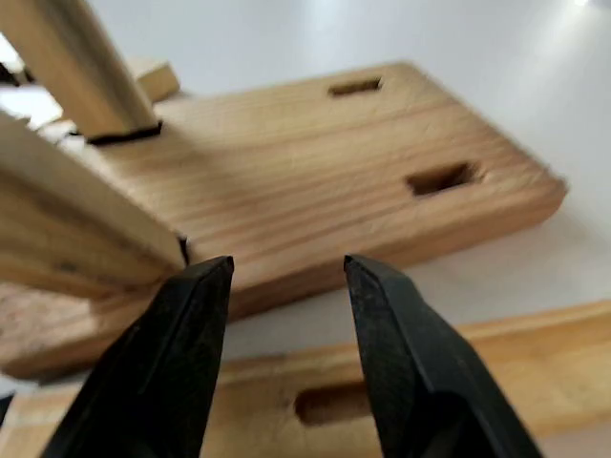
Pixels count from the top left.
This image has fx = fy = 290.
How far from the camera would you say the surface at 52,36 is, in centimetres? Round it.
That's 11 centimetres.
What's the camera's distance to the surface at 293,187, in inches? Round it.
5 inches, roughly.
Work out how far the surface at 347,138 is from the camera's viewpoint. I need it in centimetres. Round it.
Roughly 15 centimetres.
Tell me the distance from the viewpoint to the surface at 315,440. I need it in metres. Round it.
The camera is 0.08 metres from the surface at 315,440.
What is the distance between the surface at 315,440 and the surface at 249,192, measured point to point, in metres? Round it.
Estimated: 0.10 metres.
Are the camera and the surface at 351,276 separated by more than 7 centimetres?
yes
